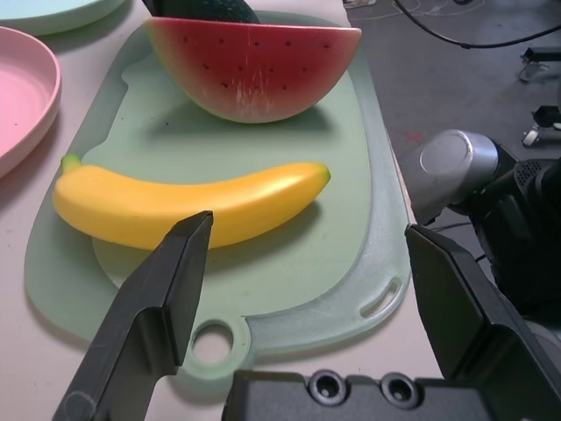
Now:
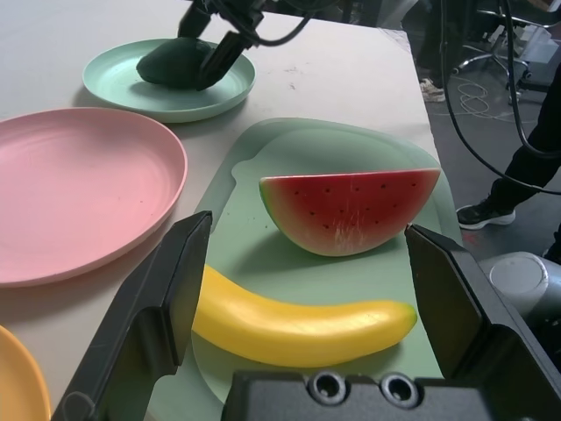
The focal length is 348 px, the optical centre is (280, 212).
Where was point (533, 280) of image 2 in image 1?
[459, 155]
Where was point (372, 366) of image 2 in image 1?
[293, 235]
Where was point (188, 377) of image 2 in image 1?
[91, 284]
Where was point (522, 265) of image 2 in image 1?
[449, 143]
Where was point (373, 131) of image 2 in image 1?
[280, 16]
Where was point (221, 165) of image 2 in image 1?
[109, 72]
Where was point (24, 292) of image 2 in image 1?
out of view
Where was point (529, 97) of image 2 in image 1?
out of view
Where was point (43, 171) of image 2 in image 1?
out of view
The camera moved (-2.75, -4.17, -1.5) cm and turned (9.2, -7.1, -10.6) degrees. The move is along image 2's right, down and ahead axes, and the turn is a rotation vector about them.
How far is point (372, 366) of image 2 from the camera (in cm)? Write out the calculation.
Same point in image 1: (293, 235)
Lens distortion: small
Without the rotation = (293, 235) rotated by (-9.2, 7.1, 10.6) degrees = (327, 299)
Parallax in y = 299 - 366 = -67 px
Pixels from centre = 299 - 212 = 87 px
Depth = (focal length * move down - pixels from centre * move ahead) / parallax = (348 * (-4.17) - 87 * (-1.5)) / (-67) = (-1451.16 - (-130.5)) / (-67) = -1320.66 / (-67) = 19.7 cm
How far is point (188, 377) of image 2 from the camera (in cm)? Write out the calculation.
Same point in image 1: (91, 284)
Lens distortion: small
Without the rotation = (91, 284) rotated by (-9.2, 7.1, 10.6) degrees = (123, 306)
Parallax in y = 306 - 377 = -71 px
Pixels from centre = 306 - 212 = 94 px
Depth = (focal length * move down - pixels from centre * move ahead) / parallax = (348 * (-4.17) - 94 * (-1.5)) / (-71) = (-1451.16 - (-141)) / (-71) = -1310.16 / (-71) = 18.5 cm
